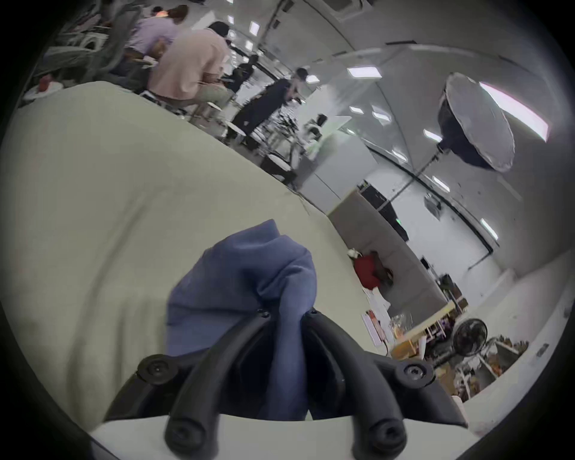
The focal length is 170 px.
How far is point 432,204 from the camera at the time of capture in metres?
4.746

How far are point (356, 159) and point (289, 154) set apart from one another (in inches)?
54.98

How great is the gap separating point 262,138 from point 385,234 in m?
3.858

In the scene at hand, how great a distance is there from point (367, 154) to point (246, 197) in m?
3.378

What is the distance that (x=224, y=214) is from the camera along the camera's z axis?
17.03 inches

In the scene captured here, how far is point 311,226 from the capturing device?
36.37 inches

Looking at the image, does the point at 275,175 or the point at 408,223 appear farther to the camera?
the point at 408,223

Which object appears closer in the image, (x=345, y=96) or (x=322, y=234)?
(x=322, y=234)

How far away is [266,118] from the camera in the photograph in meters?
2.015

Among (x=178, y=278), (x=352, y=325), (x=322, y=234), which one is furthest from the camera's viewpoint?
(x=322, y=234)

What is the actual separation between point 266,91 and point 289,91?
1.183 ft

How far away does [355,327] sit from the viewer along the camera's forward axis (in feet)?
1.650

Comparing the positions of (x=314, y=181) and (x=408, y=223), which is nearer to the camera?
(x=314, y=181)

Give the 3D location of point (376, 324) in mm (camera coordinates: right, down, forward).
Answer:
(404, 429, 635)

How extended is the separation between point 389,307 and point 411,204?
20.562 ft

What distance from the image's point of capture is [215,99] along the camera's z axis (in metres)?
1.083

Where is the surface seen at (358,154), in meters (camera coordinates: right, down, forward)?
(1.444, -1.549, 3.065)

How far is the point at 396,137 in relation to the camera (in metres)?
6.085

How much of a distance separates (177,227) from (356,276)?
2.934ft

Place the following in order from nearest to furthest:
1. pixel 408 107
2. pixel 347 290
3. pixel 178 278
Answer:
pixel 178 278
pixel 347 290
pixel 408 107

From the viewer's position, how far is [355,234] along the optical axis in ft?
3.872

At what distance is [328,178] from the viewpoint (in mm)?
3350

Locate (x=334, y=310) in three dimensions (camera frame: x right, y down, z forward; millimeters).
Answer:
(146, 254, 489)
